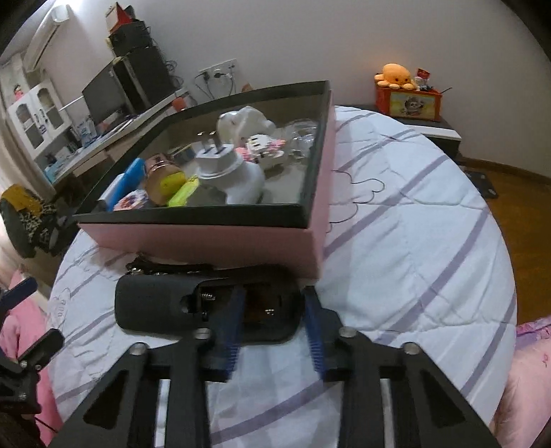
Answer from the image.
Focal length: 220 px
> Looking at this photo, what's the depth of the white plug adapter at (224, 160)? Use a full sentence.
From where the picture was taken, the white plug adapter at (224, 160) is about 14.4 centimetres away.
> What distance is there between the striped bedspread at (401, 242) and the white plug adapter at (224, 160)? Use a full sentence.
The actual distance between the striped bedspread at (401, 242) and the white plug adapter at (224, 160) is close to 13.0 centimetres.
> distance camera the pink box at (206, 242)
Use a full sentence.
The distance between the camera and the pink box at (206, 242) comes out to 12.7 centimetres.
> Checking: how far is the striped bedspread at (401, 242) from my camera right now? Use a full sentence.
The estimated depth of the striped bedspread at (401, 242) from the camera is 12.6 centimetres.
